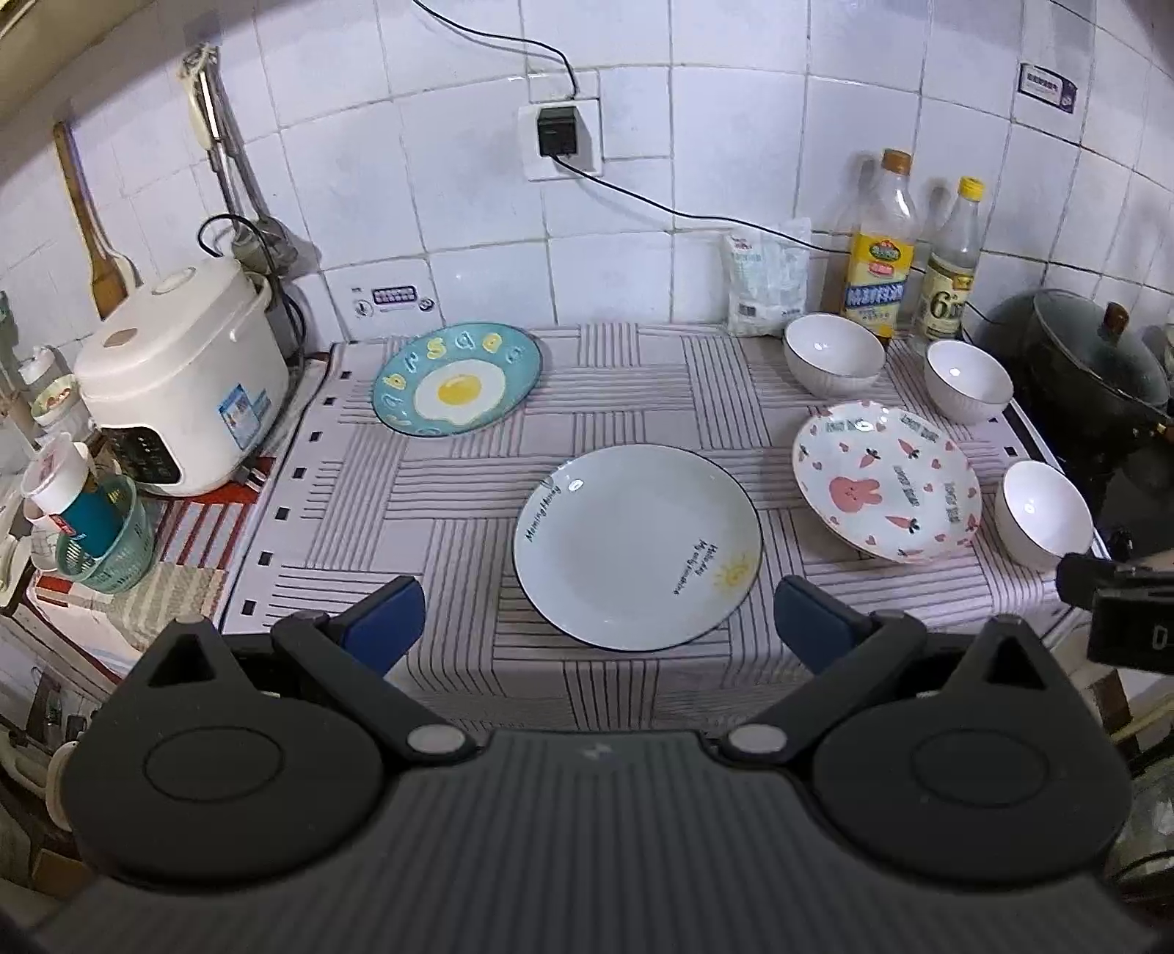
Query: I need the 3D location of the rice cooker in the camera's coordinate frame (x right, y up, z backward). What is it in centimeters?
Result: (-45.4, 10.4, -45.8)
